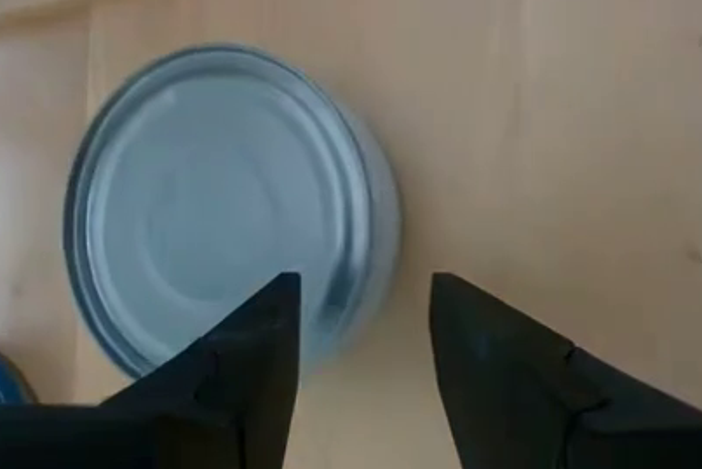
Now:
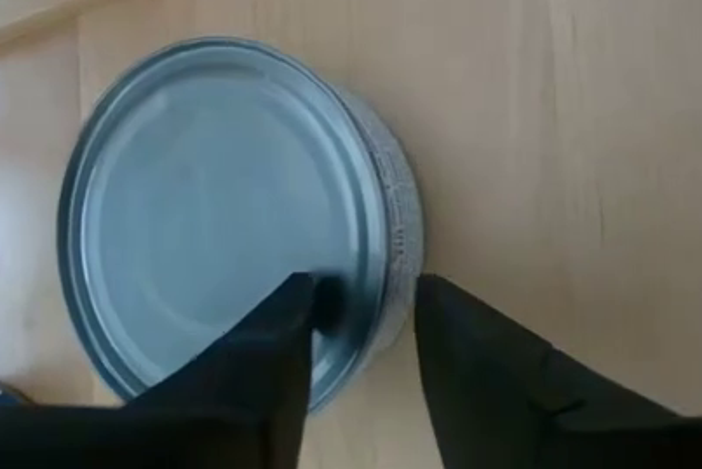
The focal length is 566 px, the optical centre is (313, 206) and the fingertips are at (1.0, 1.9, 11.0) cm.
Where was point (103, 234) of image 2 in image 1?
[108, 214]
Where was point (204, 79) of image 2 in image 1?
[213, 79]
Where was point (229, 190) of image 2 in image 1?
[229, 182]
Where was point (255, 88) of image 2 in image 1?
[259, 91]
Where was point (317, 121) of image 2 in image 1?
[316, 126]
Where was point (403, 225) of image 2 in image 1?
[384, 227]
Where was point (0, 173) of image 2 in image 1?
[0, 147]
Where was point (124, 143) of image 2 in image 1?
[134, 132]
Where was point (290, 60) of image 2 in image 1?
[296, 71]
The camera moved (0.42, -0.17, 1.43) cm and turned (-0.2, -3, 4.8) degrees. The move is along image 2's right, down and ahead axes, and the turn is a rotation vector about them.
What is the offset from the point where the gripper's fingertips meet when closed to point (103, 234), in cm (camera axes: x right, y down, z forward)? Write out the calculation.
Match in image 1: (108, 214)
Lens distortion: small
Corrected for the turn = (108, 214) rotated by (0.2, 3, -4.8) degrees = (142, 228)
Parallax in x = 142 - 103 = 39 px
Pixels from centre = 142 - 313 = -171 px
Depth = (focal length * move right - pixels from centre * move ahead) / parallax = (566 * 0.42 - (-171) * 1.43) / 39 = (237.72 - (-244.53)) / 39 = 482.25 / 39 = 12.4 cm
Right of the camera = (x - centre x) * depth / focal length = (103 - 313) * 12.4 / 566 = -4.6 cm
Down from the camera = (y - centre y) * depth / focal length = (234 - 206) * 12.4 / 566 = 0.6 cm
Offset = (right, down, depth) - fingertips = (-4.6, 0.6, 12.4) - (1.0, 1.9, 11.0) = (-5.6, -1.3, 1.4) cm
Would closing now pinch that exact spot? no
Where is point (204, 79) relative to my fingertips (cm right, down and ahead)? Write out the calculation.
Match in image 1: (213, 79)
Lens distortion: small
Corrected for the turn = (213, 79) rotated by (0.2, 3, -4.8) degrees = (233, 86)
Parallax in x = 233 - 204 = 29 px
Pixels from centre = 233 - 313 = -80 px
Depth = (focal length * move right - pixels from centre * move ahead) / parallax = (566 * 0.42 - (-80) * 1.43) / 29 = (237.72 - (-114.4)) / 29 = 352.12 / 29 = 12.1 cm
Right of the camera = (x - centre x) * depth / focal length = (204 - 313) * 12.1 / 566 = -2.3 cm
Down from the camera = (y - centre y) * depth / focal length = (79 - 206) * 12.1 / 566 = -2.7 cm
Offset = (right, down, depth) - fingertips = (-2.3, -2.7, 12.1) - (1.0, 1.9, 11.0) = (-3.3, -4.6, 1.1) cm
Would closing now pinch that exact spot? no
